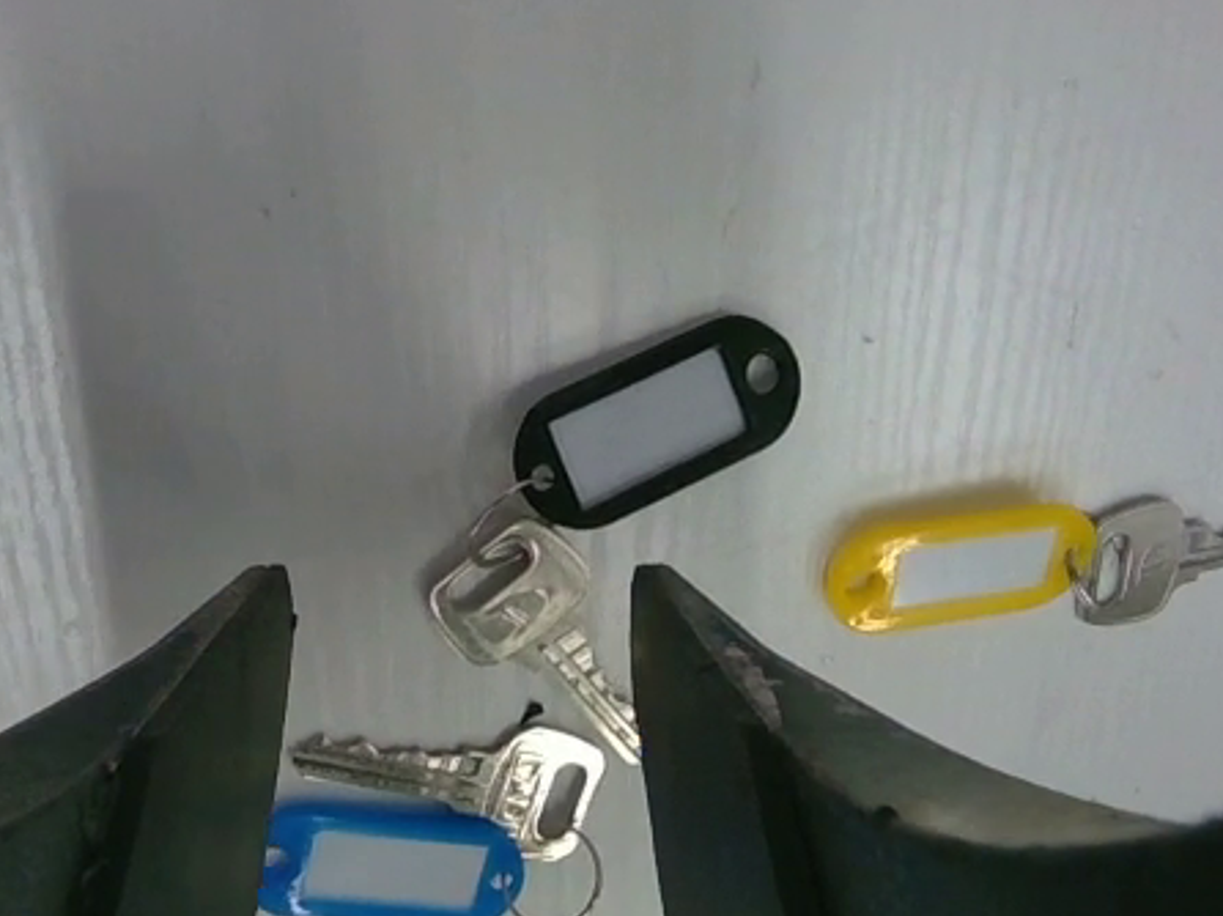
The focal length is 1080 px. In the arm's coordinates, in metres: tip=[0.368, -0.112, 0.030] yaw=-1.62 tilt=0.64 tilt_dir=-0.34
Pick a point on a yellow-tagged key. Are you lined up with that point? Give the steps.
Yellow-tagged key: pixel (928, 571)
Where the gripper would land if lowered straight down: (432, 542)
Offset right in the image ≈ 0.087 m
Offset up in the image ≈ -0.013 m
Image right, in the arm's axes = (cos(yaw), sin(yaw)) = (cos(-1.62), sin(-1.62)) = (-0.049, -0.999)
Image up, in the arm's axes = (-sin(yaw), cos(yaw)) = (0.999, -0.049)
Move = offset right × image right + offset up × image up = 0.087 × (-0.049, -0.999) + (-0.013) × (0.999, -0.049) = (-0.017, -0.086) m
Target = tip + move = (0.368, -0.112) + (-0.017, -0.086) = (0.351, -0.198) m
Length of the move = √((-0.017)² + (-0.086)²) = 0.088 m
Lined up (within 0.02 m)? 0.088 ≥ 0.02, so no
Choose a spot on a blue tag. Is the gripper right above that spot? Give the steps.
Blue tag: pixel (409, 868)
Where the gripper would land if lowered straight down: (432, 542)
Offset right in the image ≈ -0.005 m
Offset up in the image ≈ -0.057 m
Image right, in the arm's axes = (cos(yaw), sin(yaw)) = (cos(-1.62), sin(-1.62)) = (-0.049, -0.999)
Image up, in the arm's axes = (-sin(yaw), cos(yaw)) = (0.999, -0.049)
Move = offset right × image right + offset up × image up = -0.005 × (-0.049, -0.999) + (-0.057) × (0.999, -0.049) = (-0.057, 0.008) m
Target = tip + move = (0.368, -0.112) + (-0.057, 0.008) = (0.311, -0.104) m
Length of the move = √((-0.057)² + 0.008²) = 0.058 m
Lined up (within 0.02 m)? 0.058 ≥ 0.02, so no
